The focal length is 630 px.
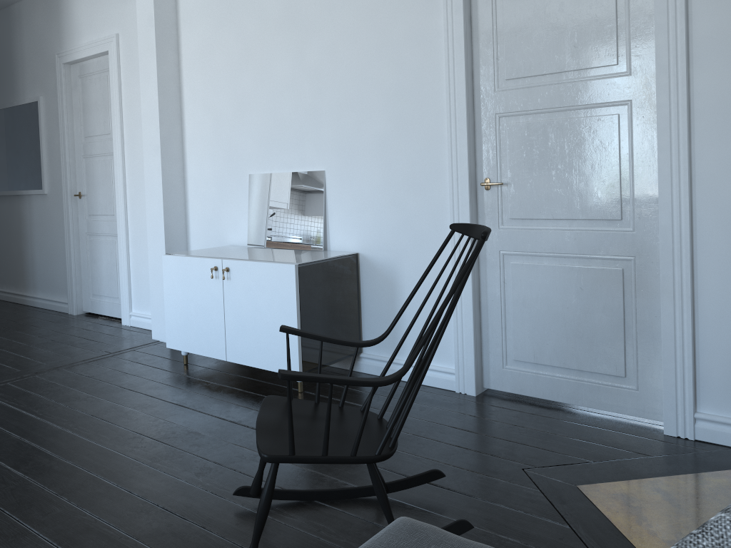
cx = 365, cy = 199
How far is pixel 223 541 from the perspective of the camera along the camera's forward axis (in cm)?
207

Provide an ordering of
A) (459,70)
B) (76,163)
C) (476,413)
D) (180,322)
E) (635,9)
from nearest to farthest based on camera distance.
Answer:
1. (635,9)
2. (476,413)
3. (459,70)
4. (180,322)
5. (76,163)

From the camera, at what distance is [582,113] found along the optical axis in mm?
3012

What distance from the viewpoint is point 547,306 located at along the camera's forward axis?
3156 mm

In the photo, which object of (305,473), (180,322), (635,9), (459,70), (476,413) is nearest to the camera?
(305,473)

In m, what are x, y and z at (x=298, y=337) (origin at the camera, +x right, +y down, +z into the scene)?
(-0.36, 0.74, 3.39)

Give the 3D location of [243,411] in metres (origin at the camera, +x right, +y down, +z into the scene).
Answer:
(-0.63, 1.10, 3.24)

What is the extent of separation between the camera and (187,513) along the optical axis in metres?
2.25

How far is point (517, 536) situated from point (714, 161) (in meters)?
1.69

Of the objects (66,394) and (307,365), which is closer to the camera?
(66,394)

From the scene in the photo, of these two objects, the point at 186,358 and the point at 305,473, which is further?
the point at 186,358

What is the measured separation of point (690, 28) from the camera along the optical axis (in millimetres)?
2659

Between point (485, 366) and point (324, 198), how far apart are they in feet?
4.59

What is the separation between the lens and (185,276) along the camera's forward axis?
3.96 meters

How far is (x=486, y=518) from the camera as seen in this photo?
2.15m

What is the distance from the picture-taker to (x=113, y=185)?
555 centimetres

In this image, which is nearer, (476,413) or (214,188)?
(476,413)

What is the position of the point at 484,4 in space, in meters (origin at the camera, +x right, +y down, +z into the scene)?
(0.62, -1.02, 3.29)

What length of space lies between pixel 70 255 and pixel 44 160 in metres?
1.01

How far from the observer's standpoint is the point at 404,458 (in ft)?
8.63

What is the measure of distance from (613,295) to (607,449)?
697mm

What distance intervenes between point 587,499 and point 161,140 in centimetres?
367

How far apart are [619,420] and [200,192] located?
3199mm
